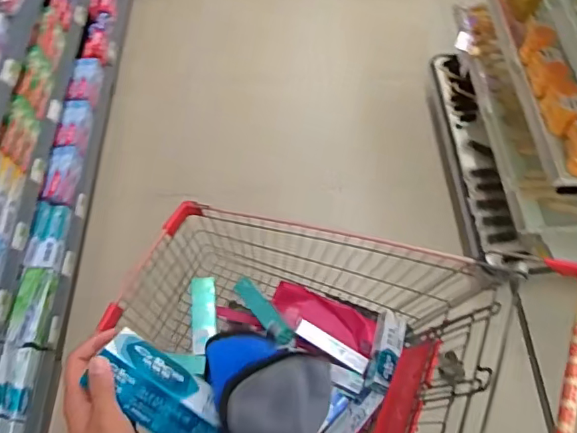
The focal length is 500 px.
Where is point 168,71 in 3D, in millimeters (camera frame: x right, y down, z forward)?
(-533, -654, 2303)

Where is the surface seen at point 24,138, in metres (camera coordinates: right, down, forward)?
(-0.744, -0.223, 1.499)

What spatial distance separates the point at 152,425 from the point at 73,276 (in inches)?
49.75

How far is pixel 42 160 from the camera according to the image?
5.216ft

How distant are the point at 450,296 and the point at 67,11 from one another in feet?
5.281

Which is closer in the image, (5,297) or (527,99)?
(527,99)

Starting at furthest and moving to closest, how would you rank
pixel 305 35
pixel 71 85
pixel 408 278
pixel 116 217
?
pixel 305 35 → pixel 116 217 → pixel 71 85 → pixel 408 278

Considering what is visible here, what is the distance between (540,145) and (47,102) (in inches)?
57.37

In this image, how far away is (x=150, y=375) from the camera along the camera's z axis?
0.489 m

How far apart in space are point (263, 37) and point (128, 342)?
2.069 m

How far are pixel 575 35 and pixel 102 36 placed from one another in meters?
1.654

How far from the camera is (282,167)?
2.095 m

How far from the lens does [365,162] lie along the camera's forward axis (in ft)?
6.515

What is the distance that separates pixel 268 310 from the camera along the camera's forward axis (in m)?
1.176

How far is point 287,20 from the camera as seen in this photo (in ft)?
7.727

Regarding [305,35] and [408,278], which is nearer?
[408,278]

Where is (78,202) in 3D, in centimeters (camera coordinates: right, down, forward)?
(-68.3, -4.8, 172.4)

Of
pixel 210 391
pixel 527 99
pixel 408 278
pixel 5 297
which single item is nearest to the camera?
pixel 210 391

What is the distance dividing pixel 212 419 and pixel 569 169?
101.4cm

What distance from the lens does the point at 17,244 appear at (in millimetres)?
1458

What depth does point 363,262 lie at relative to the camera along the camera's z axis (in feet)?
3.463

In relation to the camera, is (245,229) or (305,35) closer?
(245,229)

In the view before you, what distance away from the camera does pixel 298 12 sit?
2.360 m
